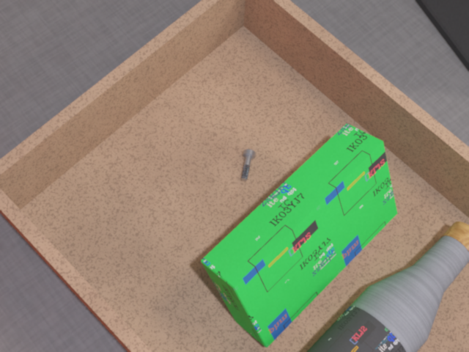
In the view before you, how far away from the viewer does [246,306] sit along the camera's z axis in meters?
0.506

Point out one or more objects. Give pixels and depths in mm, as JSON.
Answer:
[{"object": "bolt", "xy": [247, 163], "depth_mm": 620}]

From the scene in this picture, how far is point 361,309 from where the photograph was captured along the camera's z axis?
1.734 ft

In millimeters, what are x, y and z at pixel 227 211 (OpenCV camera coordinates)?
(-6, 31, 611)

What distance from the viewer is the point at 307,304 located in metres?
0.562

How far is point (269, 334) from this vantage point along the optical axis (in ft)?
1.782

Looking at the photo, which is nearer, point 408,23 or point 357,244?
point 357,244

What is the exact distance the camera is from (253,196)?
0.617 m

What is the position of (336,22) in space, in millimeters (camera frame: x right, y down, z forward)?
(102, -153, 695)

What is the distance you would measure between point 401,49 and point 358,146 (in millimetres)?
192

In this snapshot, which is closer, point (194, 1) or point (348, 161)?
point (348, 161)

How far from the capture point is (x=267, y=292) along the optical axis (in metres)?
0.516

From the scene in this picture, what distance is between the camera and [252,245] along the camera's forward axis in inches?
19.84

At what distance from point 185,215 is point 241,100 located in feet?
0.413

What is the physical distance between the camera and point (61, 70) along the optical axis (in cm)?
66.4

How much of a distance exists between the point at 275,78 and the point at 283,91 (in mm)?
16

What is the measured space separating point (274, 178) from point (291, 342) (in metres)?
0.145

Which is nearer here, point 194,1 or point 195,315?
point 195,315
